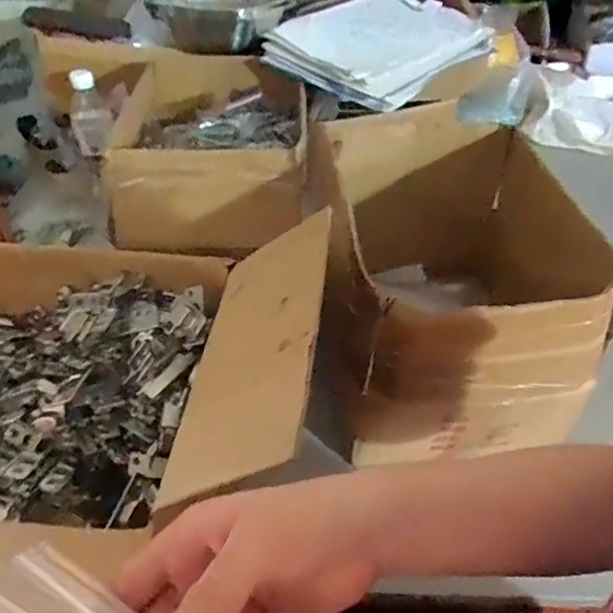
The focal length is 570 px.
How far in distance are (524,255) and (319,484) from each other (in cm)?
68.8

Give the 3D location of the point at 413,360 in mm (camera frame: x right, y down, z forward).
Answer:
(95, 48, 506)

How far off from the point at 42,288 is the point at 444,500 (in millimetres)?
530

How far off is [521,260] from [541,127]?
1.377 ft

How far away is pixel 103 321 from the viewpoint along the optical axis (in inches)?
22.50

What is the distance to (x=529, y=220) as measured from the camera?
79.3 centimetres

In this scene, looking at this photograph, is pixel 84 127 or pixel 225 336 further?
pixel 84 127

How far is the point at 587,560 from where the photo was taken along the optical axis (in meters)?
0.36

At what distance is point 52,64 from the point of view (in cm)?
95.0

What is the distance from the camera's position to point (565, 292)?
3.061 ft

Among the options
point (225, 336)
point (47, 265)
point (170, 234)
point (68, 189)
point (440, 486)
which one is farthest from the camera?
point (68, 189)

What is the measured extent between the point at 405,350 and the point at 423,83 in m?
0.61

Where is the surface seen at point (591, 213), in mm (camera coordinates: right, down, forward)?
(648, -210, 1294)

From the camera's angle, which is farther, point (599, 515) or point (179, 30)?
point (179, 30)

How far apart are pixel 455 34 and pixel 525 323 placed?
2.341 feet

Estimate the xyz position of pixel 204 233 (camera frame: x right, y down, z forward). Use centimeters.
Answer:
(-13.4, -9.6, 74.9)

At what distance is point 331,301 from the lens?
0.49 meters

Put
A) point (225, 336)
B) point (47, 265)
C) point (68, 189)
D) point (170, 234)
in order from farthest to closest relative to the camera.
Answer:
1. point (68, 189)
2. point (170, 234)
3. point (47, 265)
4. point (225, 336)

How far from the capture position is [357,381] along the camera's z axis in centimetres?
53.5

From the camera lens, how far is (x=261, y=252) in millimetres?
534

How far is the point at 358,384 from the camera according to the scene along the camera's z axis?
0.54 metres

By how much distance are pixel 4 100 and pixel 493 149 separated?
1.07 meters

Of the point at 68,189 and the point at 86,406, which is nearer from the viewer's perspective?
the point at 86,406
